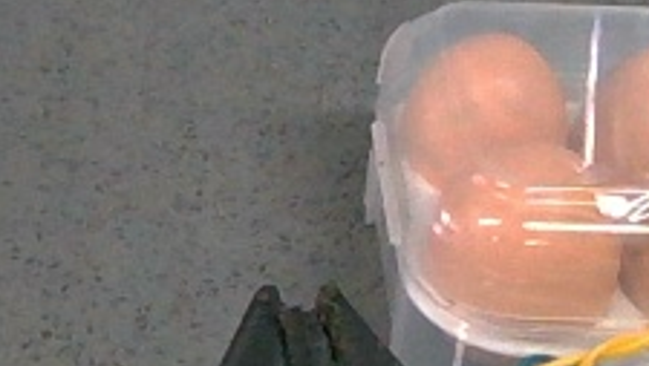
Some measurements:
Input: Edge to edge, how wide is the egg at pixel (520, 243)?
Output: Just about 3.7 cm.
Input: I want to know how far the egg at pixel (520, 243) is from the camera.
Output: The camera is 23.2 cm from the egg at pixel (520, 243).
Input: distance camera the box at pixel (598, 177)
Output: Around 24.1 cm.
